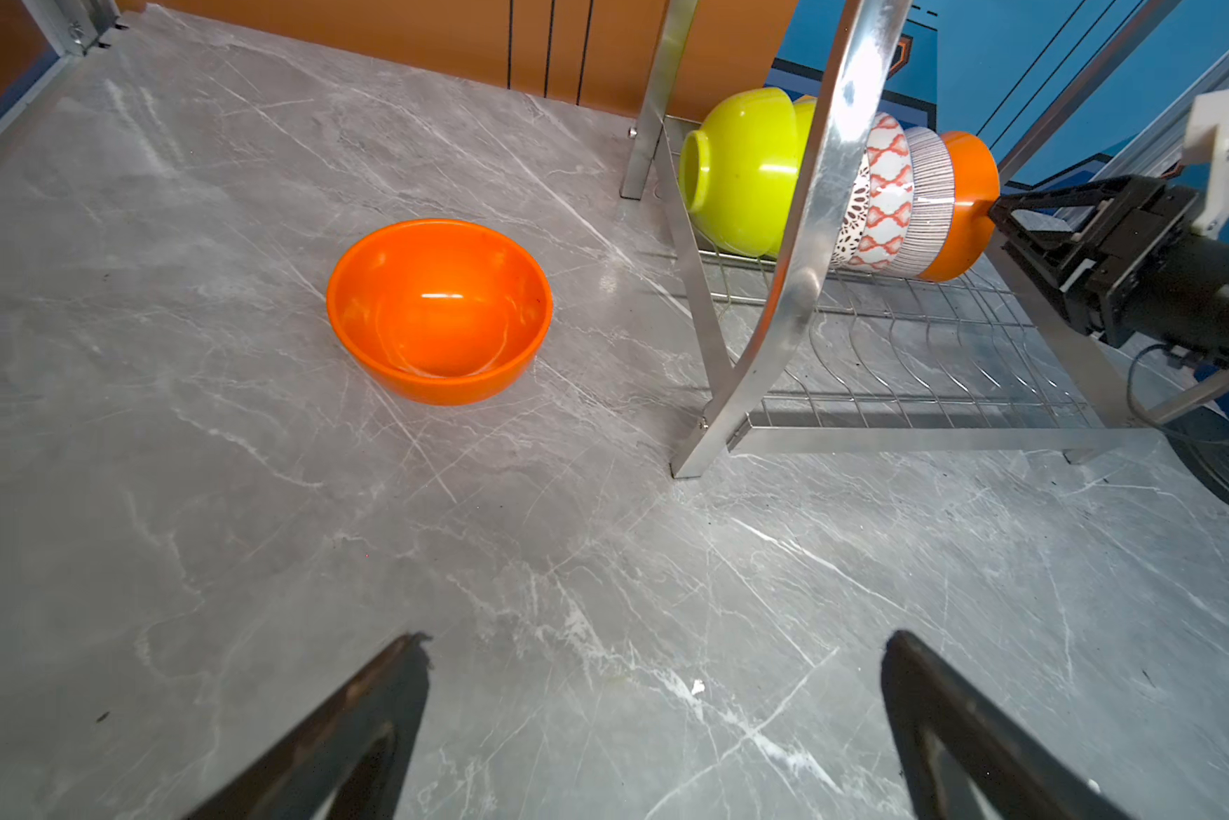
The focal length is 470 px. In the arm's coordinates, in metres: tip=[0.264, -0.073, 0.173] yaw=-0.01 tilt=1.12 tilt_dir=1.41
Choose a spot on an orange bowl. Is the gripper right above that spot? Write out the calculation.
Orange bowl: at (437, 292)
Spot straight below the gripper: (557, 713)
Error right in the image ≈ -0.102 m
Error up in the image ≈ 0.199 m
Image right, in the arm's axes = (cos(yaw), sin(yaw)) = (cos(-0.01), sin(-0.01)) = (1.000, -0.010)
Image up, in the arm's axes = (-sin(yaw), cos(yaw)) = (0.010, 1.000)
Move = error right × image right + error up × image up = -0.102 × (1.000, -0.010) + 0.199 × (0.010, 1.000) = (-0.100, 0.200) m
Target = tip + move = (0.264, -0.073) + (-0.100, 0.200) = (0.164, 0.127) m
Distance to move = √((-0.100)² + 0.200²) = 0.224 m
Lined up (within 0.02 m)? 0.224 ≥ 0.02, so no
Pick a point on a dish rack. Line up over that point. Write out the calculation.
Dish rack: at (848, 359)
Spot straight below the gripper: (557, 713)
Error right in the image ≈ 0.220 m
Error up in the image ≈ 0.246 m
Image right, in the arm's axes = (cos(yaw), sin(yaw)) = (cos(-0.01), sin(-0.01)) = (1.000, -0.010)
Image up, in the arm's axes = (-sin(yaw), cos(yaw)) = (0.010, 1.000)
Move = error right × image right + error up × image up = 0.220 × (1.000, -0.010) + 0.246 × (0.010, 1.000) = (0.222, 0.244) m
Target = tip + move = (0.264, -0.073) + (0.222, 0.244) = (0.486, 0.171) m
Distance to move = √(0.222² + 0.244²) = 0.330 m
Lined up to begin with (within 0.02 m)? 0.330 ≥ 0.02, so no
